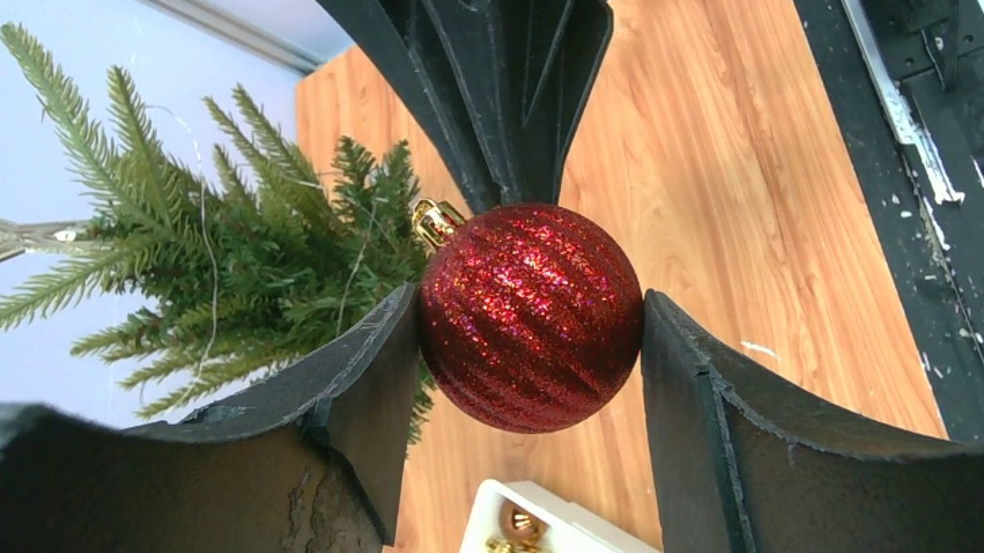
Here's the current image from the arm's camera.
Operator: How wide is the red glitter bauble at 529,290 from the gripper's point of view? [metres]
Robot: 0.050 m.
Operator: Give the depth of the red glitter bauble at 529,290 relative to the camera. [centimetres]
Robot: 12.8 cm.
